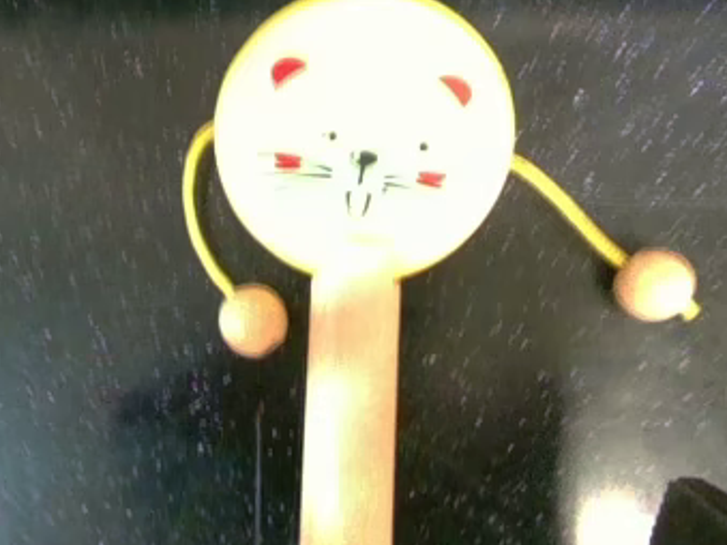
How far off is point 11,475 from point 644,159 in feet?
0.406

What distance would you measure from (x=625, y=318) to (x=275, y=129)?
68 millimetres

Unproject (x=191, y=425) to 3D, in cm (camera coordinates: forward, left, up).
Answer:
(12.1, 3.0, -2.7)

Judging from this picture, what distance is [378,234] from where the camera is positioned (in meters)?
0.111

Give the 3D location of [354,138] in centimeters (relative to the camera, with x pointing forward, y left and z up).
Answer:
(11.0, 0.2, 2.1)

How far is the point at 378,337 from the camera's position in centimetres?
11.0

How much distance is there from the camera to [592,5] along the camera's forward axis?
4.93 inches

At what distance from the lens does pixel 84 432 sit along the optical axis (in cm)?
12.1

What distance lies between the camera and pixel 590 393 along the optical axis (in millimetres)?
123

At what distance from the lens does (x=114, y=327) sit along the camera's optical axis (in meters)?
0.121

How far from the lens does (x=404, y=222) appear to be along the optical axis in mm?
112

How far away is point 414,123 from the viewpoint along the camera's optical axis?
0.111 meters

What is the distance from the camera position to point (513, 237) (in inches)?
4.86

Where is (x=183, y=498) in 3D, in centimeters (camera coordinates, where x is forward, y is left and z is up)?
(12.1, 3.1, -3.9)

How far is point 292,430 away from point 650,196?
0.074m

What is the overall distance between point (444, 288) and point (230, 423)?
0.044 m

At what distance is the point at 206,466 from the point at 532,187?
0.075 m

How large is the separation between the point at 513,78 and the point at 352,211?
0.040 m
